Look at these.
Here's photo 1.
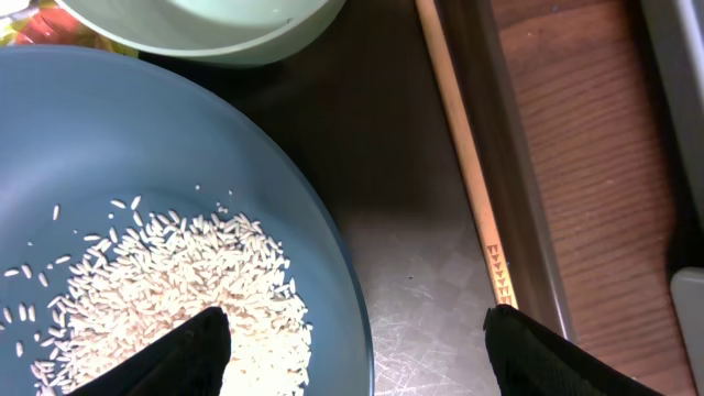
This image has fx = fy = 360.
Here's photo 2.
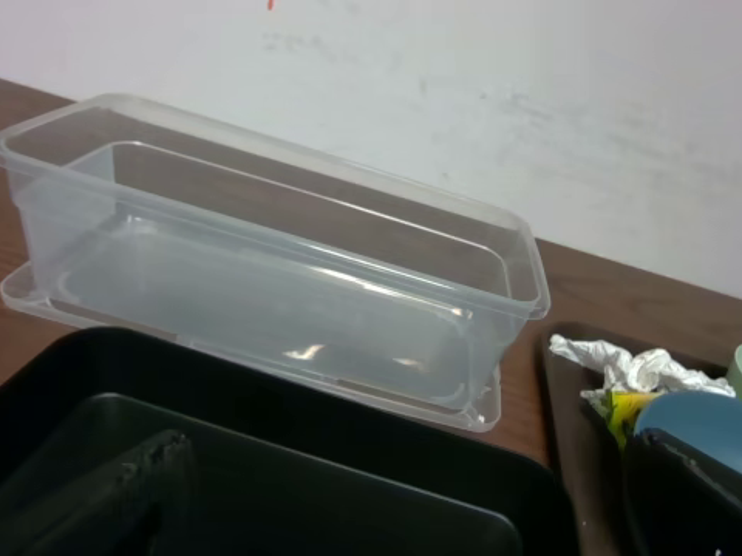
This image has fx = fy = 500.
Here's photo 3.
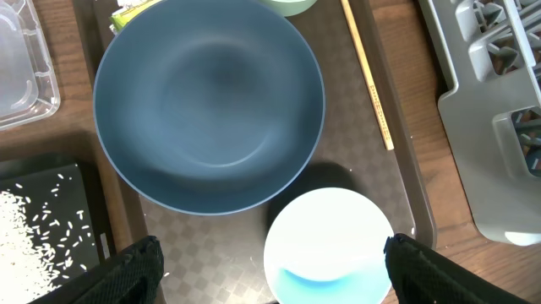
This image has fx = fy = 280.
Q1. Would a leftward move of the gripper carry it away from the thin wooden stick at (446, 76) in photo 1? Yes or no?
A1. yes

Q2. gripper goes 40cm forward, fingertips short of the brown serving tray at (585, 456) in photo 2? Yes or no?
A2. no

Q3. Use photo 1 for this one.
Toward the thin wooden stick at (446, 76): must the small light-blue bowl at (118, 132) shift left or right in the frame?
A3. right

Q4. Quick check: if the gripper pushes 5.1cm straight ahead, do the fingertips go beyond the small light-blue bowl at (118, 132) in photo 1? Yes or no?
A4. no

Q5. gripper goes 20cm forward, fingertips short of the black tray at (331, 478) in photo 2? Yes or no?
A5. no

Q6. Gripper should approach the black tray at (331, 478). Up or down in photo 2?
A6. down

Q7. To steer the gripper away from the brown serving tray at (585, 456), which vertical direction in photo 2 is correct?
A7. up

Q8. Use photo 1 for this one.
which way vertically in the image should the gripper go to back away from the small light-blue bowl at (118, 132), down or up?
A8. down

